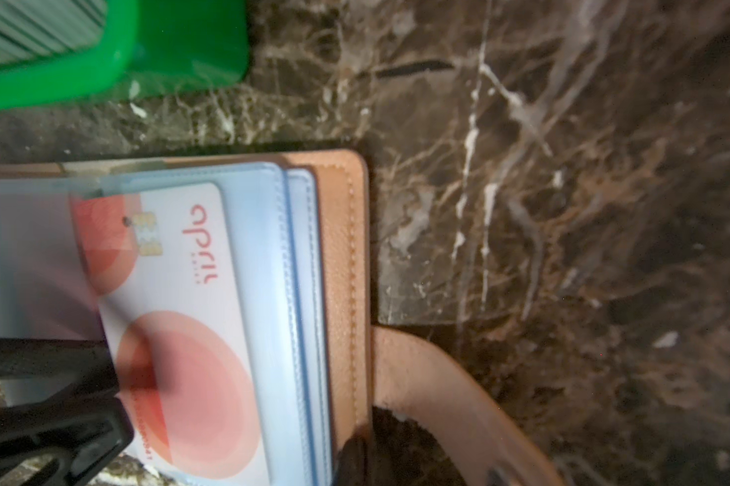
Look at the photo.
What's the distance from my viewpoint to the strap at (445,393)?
About 8.1cm.
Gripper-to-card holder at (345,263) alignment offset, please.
Left 0.4cm, then up 5.2cm.
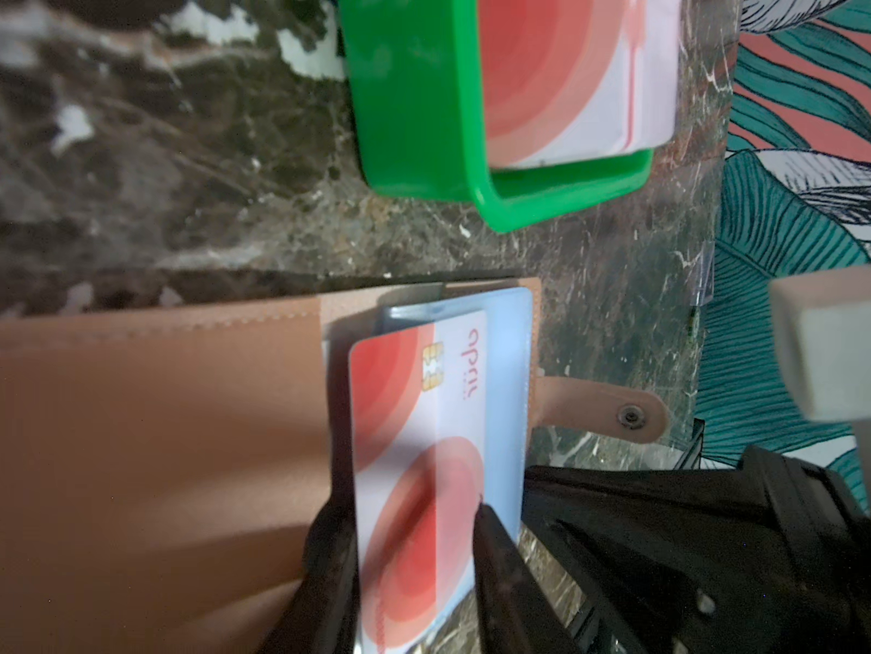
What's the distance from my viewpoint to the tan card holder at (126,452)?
About 6.1cm.
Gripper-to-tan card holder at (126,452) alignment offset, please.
Left 4.8cm, then up 4.1cm.
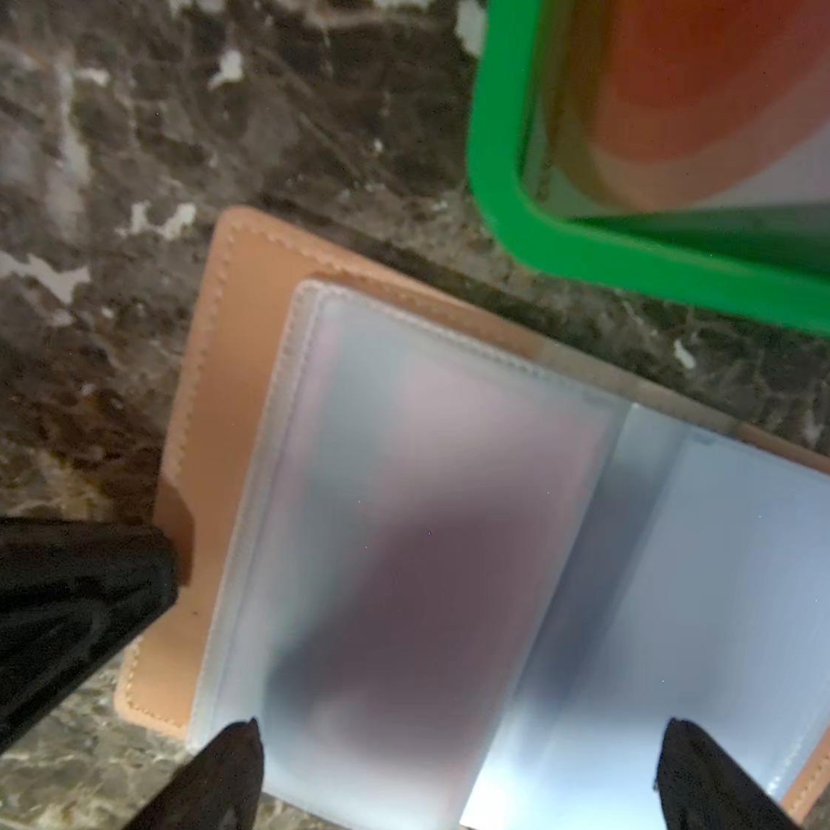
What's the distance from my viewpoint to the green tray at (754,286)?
About 5.8cm.
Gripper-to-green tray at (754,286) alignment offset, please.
Right 3.4cm, then up 7.9cm.
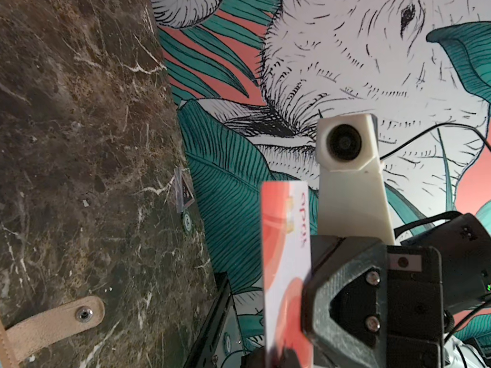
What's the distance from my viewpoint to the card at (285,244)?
About 8.3cm.
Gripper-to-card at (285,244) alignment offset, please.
Right 0.4cm, then up 3.7cm.
